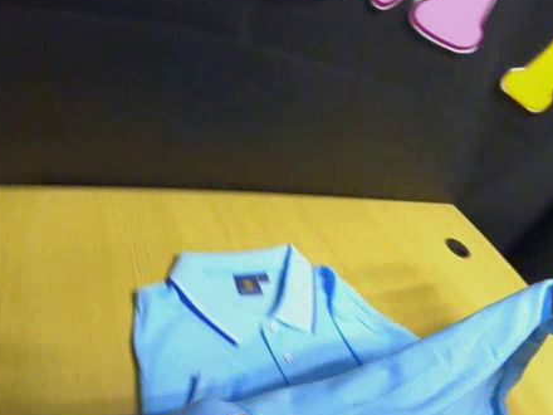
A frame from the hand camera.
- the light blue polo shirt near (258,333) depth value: 15 inches.
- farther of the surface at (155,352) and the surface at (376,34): The surface at (376,34).
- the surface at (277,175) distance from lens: 21 inches.
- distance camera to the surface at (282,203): 23 inches.
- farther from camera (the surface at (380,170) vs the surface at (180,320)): The surface at (380,170).
